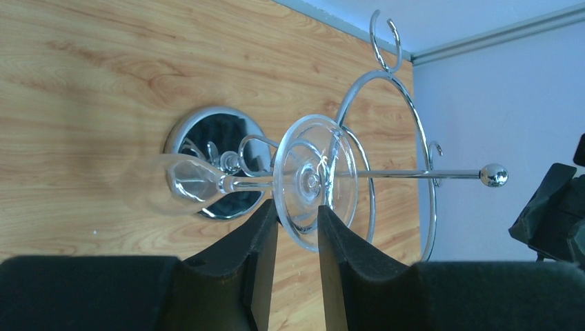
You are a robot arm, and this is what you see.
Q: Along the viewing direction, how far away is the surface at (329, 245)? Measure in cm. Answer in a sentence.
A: The surface at (329, 245) lies at roughly 9.1 cm from the camera.
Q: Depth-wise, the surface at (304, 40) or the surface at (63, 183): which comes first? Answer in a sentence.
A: Looking at the surface at (304, 40) and the surface at (63, 183), the camera sits closer to the surface at (63, 183).
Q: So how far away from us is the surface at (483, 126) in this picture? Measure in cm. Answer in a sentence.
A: Looking through the camera, the surface at (483, 126) is about 75.2 cm away.
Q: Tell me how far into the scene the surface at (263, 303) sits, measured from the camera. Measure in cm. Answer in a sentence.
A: The range from the camera to the surface at (263, 303) is 9.4 cm.
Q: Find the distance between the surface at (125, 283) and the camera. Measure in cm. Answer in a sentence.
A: Looking through the camera, the surface at (125, 283) is about 3.2 cm away.
